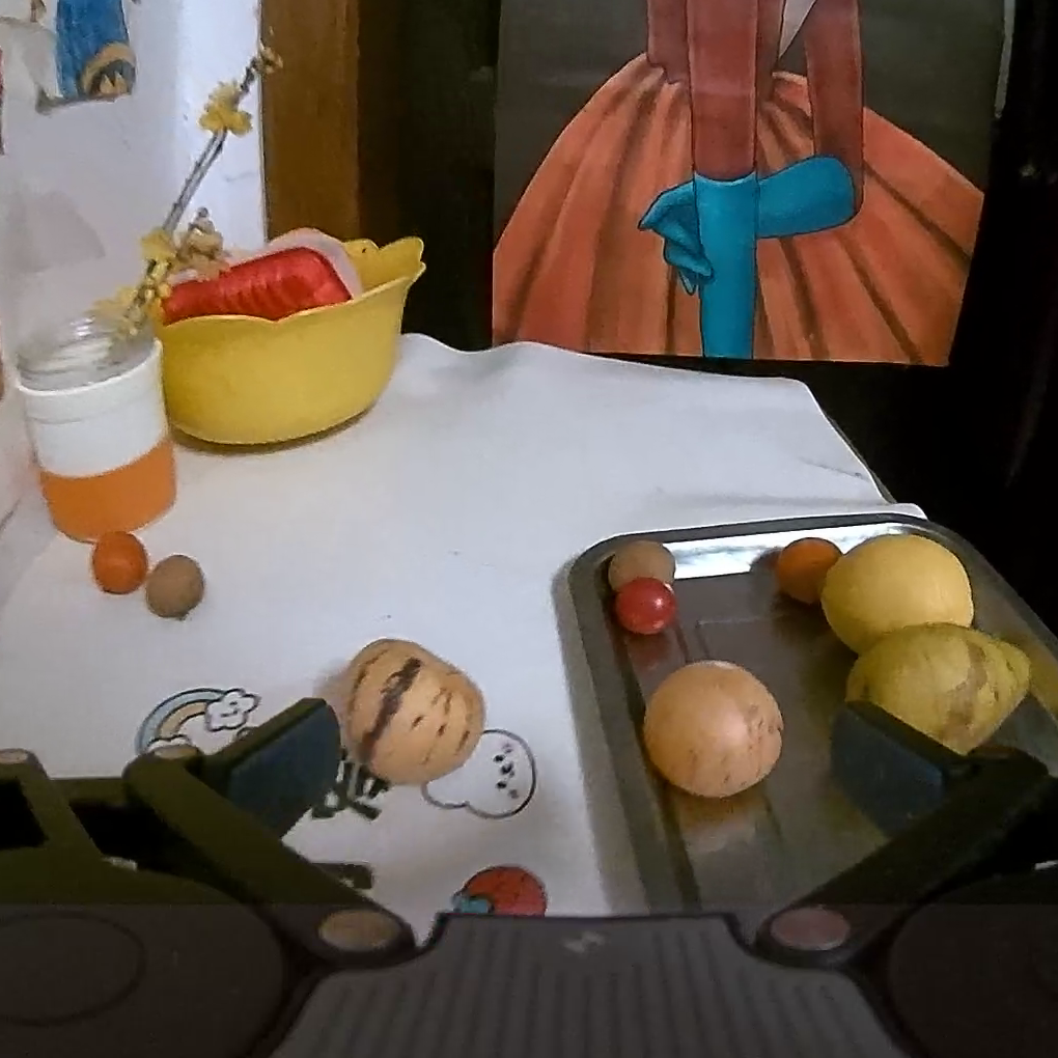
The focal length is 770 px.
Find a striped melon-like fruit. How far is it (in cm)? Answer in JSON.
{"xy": [413, 711], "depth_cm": 22.7}
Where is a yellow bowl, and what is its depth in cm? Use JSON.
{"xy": [241, 379], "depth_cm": 39.8}
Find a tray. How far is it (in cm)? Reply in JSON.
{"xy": [742, 856], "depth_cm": 22.9}
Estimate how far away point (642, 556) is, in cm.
34.2
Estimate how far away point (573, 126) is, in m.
0.733
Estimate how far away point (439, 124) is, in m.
0.714
